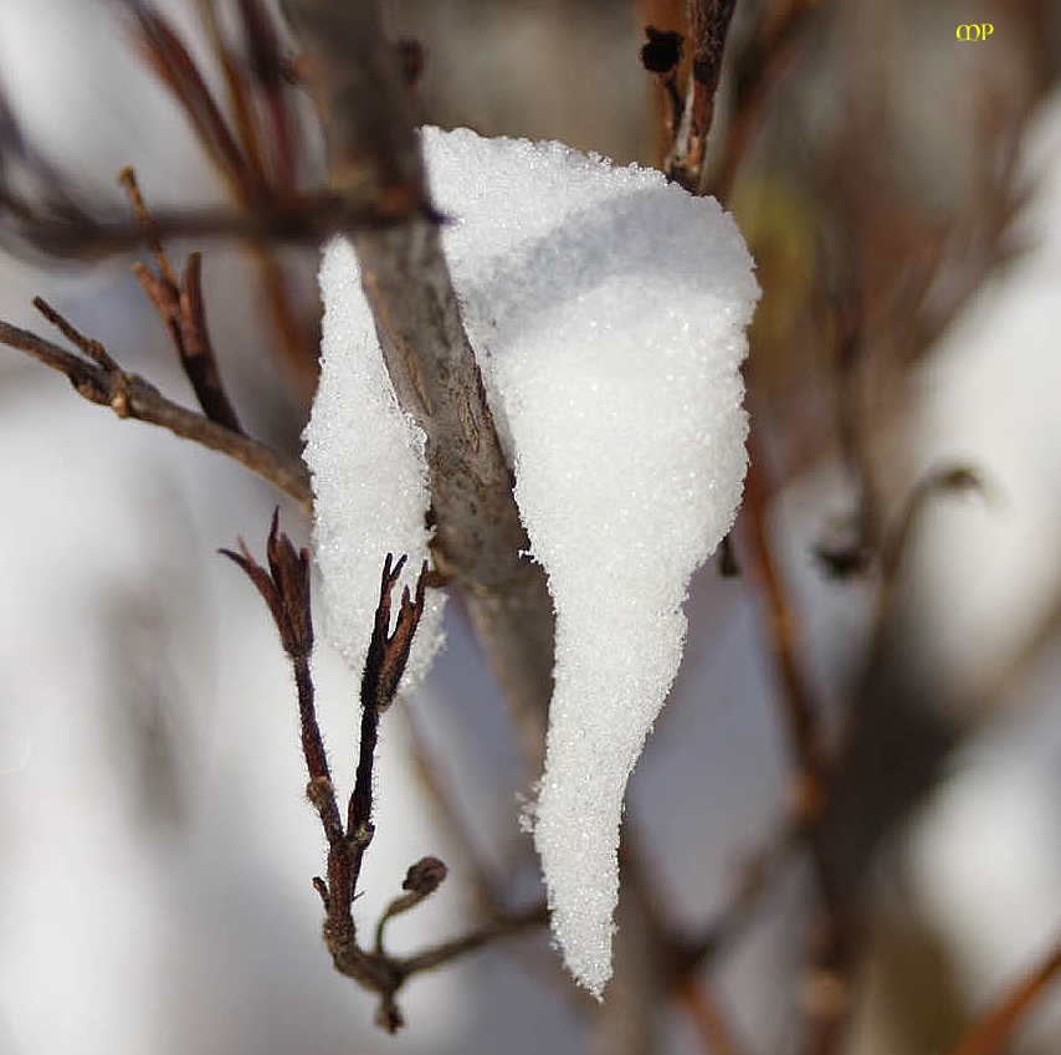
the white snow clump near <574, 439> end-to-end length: 0.079 metres
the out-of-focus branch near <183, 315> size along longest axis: 0.028 metres
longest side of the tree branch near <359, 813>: 0.048 metres
